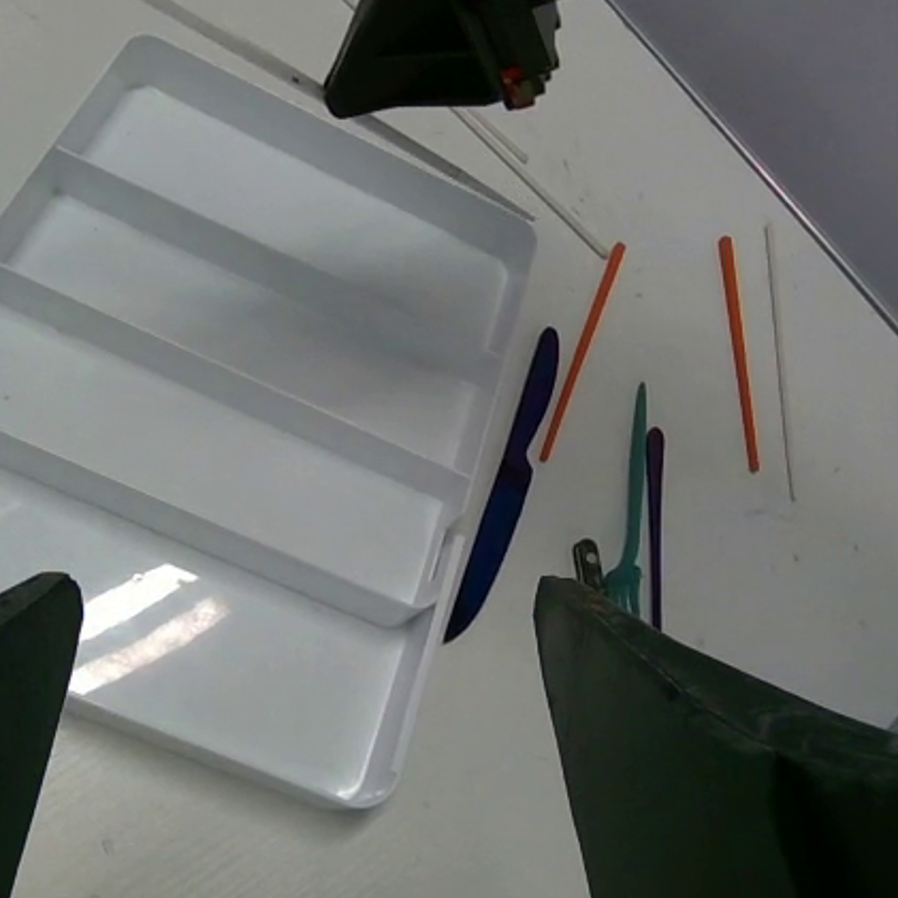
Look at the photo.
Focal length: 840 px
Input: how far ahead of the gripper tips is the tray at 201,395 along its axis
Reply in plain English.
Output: Along where the gripper points, the separation between its tips and the tray at 201,395 is 23.3 centimeters.
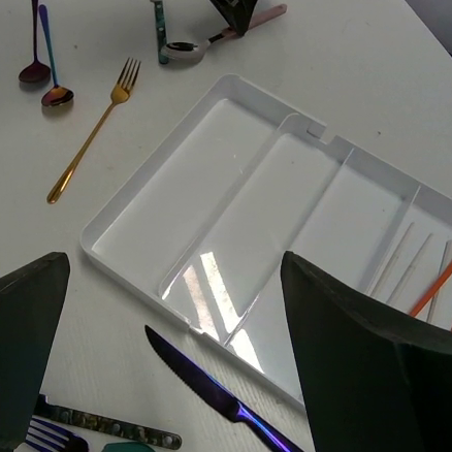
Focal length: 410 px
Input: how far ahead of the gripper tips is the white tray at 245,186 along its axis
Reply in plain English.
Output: Along where the gripper points, the separation between its tips and the white tray at 245,186 is 23.5 centimeters.
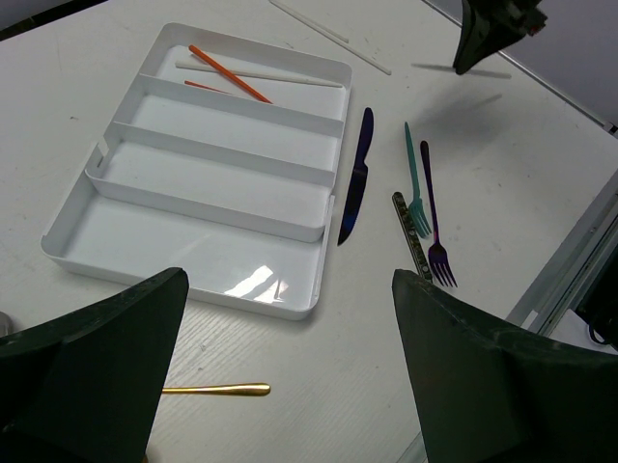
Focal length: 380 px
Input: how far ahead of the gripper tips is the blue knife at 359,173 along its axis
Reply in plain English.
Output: Along where the gripper points, the separation between its tips and the blue knife at 359,173 is 28.5 centimeters.
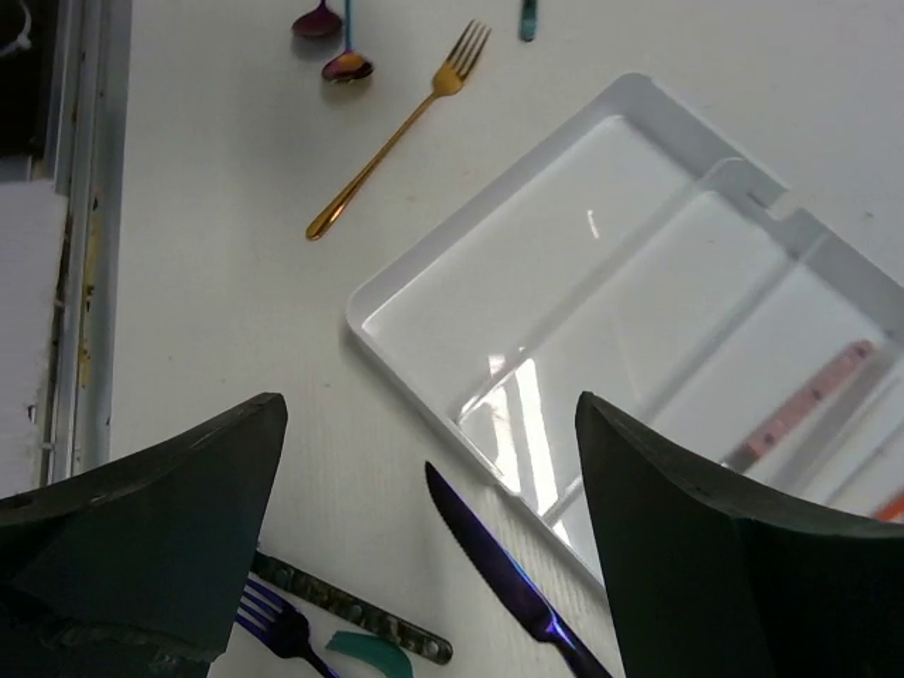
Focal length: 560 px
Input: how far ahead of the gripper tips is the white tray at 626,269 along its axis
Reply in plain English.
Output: Along where the gripper points, the separation between its tips and the white tray at 626,269 is 19.6 centimeters.
